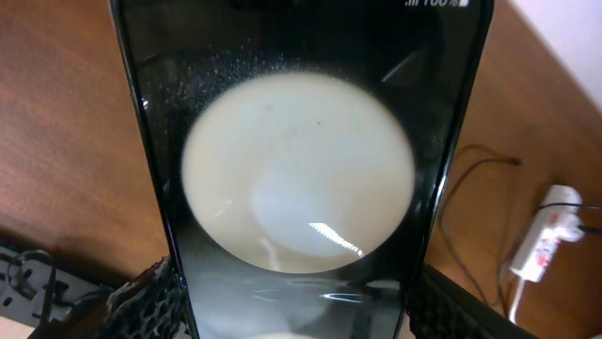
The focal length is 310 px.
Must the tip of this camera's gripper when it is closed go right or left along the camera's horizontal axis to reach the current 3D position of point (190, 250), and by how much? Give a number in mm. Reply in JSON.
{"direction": "left", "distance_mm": 30}

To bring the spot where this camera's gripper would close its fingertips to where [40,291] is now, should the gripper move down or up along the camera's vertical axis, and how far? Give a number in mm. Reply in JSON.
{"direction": "down", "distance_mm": 104}

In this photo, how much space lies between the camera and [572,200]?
0.615 m

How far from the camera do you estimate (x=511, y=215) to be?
0.607 metres

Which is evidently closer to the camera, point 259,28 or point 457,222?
point 259,28

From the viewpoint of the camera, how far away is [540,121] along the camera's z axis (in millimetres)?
612

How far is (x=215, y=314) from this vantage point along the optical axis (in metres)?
0.096

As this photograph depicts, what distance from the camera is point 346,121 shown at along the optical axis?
2.81 inches

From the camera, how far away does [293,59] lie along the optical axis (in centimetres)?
6.6

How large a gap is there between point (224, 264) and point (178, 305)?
0.77 inches

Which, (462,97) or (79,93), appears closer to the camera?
(462,97)

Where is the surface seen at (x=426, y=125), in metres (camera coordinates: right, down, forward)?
(0.029, -0.010, 0.072)

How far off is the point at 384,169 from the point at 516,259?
2.301 feet

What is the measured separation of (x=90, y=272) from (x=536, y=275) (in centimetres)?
77.5

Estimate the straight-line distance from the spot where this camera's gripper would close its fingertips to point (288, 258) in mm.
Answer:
14

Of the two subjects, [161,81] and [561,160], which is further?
[561,160]

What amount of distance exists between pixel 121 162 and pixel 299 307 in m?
0.370

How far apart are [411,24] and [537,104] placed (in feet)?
2.339

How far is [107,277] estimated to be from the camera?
0.388 metres

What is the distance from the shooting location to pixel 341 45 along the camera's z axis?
65mm

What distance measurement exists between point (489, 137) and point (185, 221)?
2.065ft

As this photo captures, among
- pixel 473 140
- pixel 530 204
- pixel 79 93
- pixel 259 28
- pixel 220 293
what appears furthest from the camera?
pixel 530 204

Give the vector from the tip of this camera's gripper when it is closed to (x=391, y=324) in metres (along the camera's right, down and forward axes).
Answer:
(0.030, 0.016, 0.003)

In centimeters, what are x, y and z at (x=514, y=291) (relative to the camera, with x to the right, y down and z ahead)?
(44.0, 25.1, 62.6)

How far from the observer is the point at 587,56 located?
57.2 centimetres

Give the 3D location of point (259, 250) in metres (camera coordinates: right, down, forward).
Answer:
(-0.012, 0.022, 0.084)

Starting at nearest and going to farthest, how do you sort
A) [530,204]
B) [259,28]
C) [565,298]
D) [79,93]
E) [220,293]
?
[259,28] < [220,293] < [79,93] < [530,204] < [565,298]
